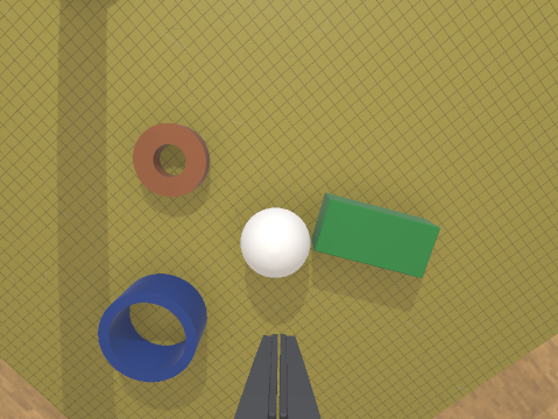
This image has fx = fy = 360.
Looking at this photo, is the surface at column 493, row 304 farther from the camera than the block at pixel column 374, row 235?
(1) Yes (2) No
1
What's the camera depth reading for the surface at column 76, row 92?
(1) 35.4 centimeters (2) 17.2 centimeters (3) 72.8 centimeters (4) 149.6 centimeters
1
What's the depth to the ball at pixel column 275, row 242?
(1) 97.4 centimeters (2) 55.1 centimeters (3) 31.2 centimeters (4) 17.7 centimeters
3
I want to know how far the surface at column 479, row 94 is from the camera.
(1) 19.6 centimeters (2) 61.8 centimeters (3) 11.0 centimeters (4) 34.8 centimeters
4
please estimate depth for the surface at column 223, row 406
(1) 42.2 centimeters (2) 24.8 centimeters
1
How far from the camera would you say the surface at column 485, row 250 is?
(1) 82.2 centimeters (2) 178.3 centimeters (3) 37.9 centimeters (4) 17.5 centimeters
3
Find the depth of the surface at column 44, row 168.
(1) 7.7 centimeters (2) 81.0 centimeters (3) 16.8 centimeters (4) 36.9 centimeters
4
